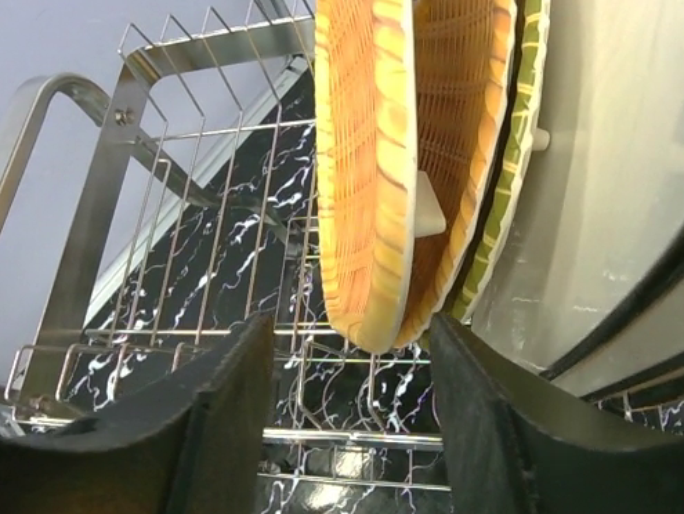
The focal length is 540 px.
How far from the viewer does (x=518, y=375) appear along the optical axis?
96mm

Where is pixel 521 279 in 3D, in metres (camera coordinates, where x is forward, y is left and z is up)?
(0.163, -0.055, -0.007)

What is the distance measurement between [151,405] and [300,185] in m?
0.677

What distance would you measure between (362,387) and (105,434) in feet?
1.810

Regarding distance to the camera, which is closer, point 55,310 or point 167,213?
point 55,310

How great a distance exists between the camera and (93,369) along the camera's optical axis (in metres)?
0.723

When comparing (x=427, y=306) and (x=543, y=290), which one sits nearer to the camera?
(x=543, y=290)

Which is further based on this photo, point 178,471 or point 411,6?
point 411,6

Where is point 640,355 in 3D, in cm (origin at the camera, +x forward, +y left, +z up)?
(13.4, -7.6, -2.5)

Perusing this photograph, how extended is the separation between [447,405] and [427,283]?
2.85 inches

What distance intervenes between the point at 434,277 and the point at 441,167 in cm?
8.1

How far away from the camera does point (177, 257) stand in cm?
76.1

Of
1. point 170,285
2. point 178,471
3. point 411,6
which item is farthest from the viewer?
point 170,285

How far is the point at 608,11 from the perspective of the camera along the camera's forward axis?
12.4 cm

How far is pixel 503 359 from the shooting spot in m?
0.104

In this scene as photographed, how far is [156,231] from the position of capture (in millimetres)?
794

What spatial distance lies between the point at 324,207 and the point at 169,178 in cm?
17.4

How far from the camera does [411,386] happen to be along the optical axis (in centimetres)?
58.9

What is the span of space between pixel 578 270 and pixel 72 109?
2.326 ft

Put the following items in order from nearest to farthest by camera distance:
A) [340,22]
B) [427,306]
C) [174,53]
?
[427,306]
[340,22]
[174,53]

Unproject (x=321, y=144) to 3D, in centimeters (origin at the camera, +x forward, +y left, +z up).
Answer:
(32.0, 1.2, 6.6)

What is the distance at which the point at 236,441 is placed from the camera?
102 millimetres

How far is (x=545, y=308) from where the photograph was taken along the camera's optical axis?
0.149 metres
